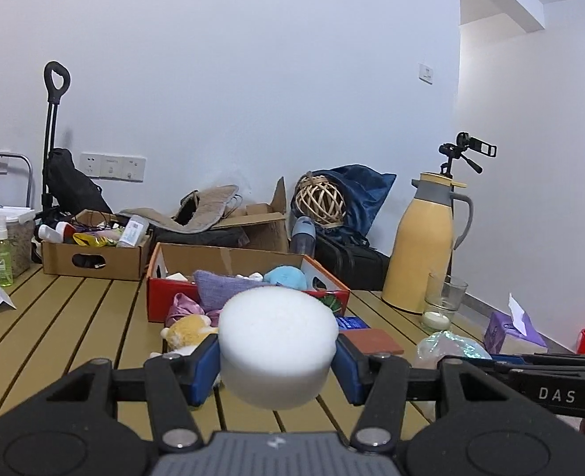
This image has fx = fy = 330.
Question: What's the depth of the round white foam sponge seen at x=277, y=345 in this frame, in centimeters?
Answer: 12.7

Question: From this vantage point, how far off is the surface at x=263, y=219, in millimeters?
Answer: 831

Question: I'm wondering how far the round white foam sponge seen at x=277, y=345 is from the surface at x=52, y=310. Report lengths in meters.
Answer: 0.462

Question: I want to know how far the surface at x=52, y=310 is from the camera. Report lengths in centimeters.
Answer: 40.3

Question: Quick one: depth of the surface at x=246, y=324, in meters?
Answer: 0.133

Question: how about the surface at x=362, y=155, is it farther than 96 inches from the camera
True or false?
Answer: false

